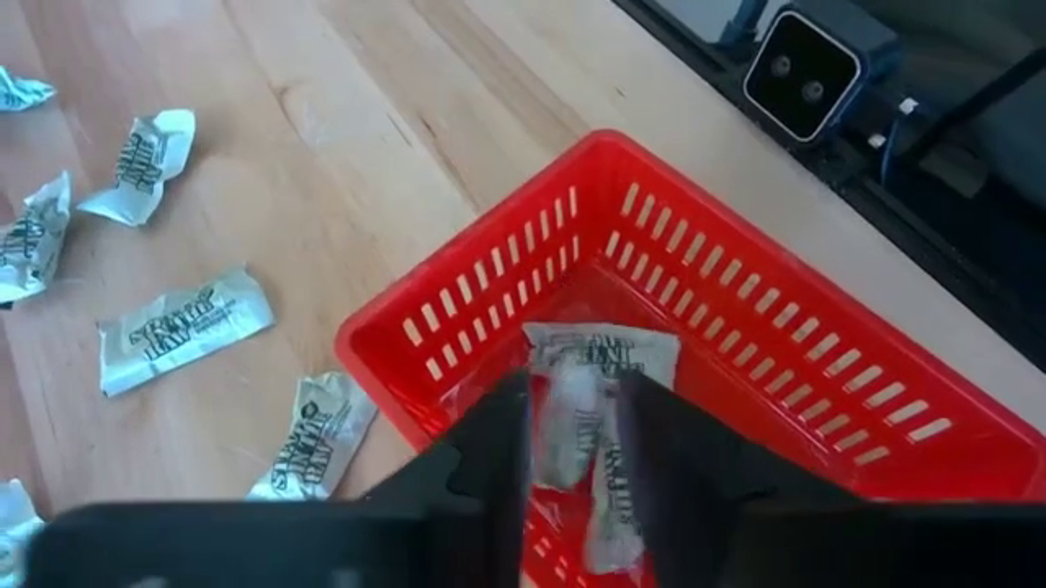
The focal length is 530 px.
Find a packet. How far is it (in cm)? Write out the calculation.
Position in the image: (335, 410)
Opposite edges: (290, 433), (351, 461)
Apparent size = √((351 − 290)² + (461 − 433)²) = 67 px
Actual size ≈ 2.2 cm
Distance from the camera = focal length × actual size ÷ apparent size = 530 × 2.2 ÷ 67 = 17.4 cm
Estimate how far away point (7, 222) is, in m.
0.22
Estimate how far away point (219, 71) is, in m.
0.27
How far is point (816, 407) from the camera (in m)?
0.17
